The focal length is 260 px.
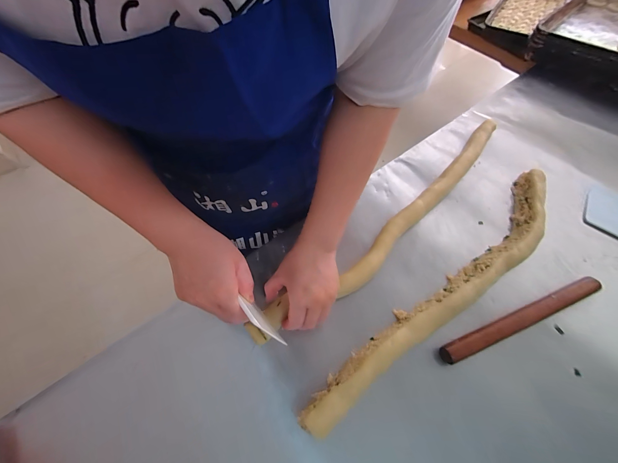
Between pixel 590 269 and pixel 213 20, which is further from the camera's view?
pixel 590 269

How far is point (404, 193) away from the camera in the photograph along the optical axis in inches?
21.19

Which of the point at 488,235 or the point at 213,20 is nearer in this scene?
the point at 213,20

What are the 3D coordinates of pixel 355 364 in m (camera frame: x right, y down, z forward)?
(0.063, 0.184, 0.358)

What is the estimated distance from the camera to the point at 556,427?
0.46m

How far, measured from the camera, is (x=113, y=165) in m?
0.27

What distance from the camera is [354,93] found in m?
0.30

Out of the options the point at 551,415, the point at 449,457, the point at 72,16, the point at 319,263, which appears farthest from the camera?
the point at 449,457

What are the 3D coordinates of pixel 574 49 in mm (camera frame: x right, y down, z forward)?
(691, -472, 677)

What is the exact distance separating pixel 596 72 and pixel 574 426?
825mm

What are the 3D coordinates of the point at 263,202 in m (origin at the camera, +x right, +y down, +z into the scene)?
(-0.075, -0.047, 0.426)

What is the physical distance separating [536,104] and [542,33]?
0.643 ft

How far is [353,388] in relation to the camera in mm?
330

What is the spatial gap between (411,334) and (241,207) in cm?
32.3

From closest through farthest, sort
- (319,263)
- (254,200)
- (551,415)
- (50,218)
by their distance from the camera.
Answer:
1. (319,263)
2. (254,200)
3. (551,415)
4. (50,218)

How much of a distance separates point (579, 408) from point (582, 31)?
1.03 metres

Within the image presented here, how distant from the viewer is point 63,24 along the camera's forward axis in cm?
14.3

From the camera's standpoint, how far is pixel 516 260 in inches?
17.21

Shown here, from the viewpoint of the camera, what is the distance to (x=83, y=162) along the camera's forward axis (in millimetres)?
266

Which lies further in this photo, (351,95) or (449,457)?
(449,457)

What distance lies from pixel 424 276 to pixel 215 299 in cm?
34.4

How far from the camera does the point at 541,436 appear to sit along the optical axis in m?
0.48

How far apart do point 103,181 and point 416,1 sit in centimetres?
33.0
